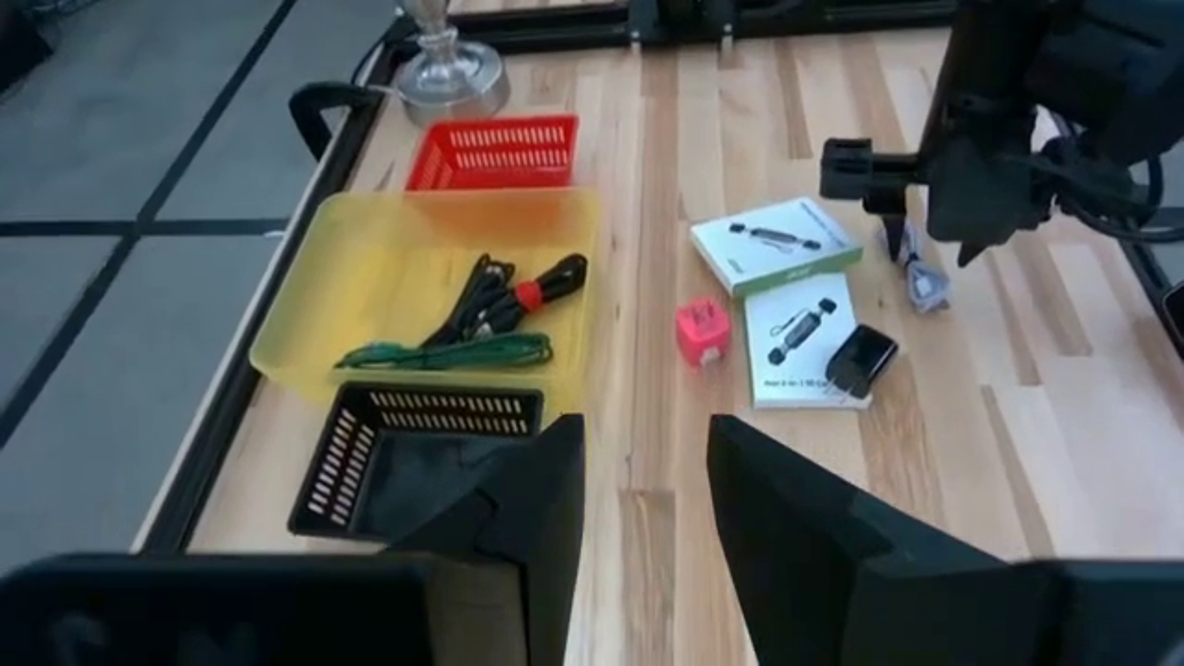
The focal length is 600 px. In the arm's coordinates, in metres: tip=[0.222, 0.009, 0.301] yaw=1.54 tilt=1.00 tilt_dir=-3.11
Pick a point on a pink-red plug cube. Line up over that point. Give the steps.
Pink-red plug cube: at (700, 317)
Spot straight below the gripper: below the picture
Gap right in the picture: about 0.043 m
Gap up in the picture: about 0.236 m
Picture right, in the arm's axes = (cos(yaw), sin(yaw)) = (cos(1.54), sin(1.54)) = (0.031, 1.000)
Picture up, in the arm's axes = (-sin(yaw), cos(yaw)) = (-1.000, 0.031)
Move = gap right * picture right + gap up * picture up = 0.043 * (0.031, 1.000) + 0.236 * (-1.000, 0.031) = (-0.235, 0.050) m
Goal = tip + move = (0.222, 0.009) + (-0.235, 0.050) = (-0.013, 0.059) m
Distance to move = sqrt((-0.235)^2 + 0.050^2) = 0.240 m
Already lined up (within 0.02 m)? 0.240 >= 0.02, so no
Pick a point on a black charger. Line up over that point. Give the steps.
Black charger: at (864, 354)
Spot straight below the gripper: below the picture
Gap right in the picture: about 0.150 m
Gap up in the picture: about 0.191 m
Picture right, in the arm's axes = (cos(yaw), sin(yaw)) = (cos(1.54), sin(1.54)) = (0.031, 1.000)
Picture up, in the arm's axes = (-sin(yaw), cos(yaw)) = (-1.000, 0.031)
Move = gap right * picture right + gap up * picture up = 0.150 * (0.031, 1.000) + 0.191 * (-1.000, 0.031) = (-0.186, 0.156) m
Goal = tip + move = (0.222, 0.009) + (-0.186, 0.156) = (0.036, 0.165) m
Distance to move = sqrt((-0.186)^2 + 0.156^2) = 0.243 m
Already lined up (within 0.02 m)? 0.243 >= 0.02, so no
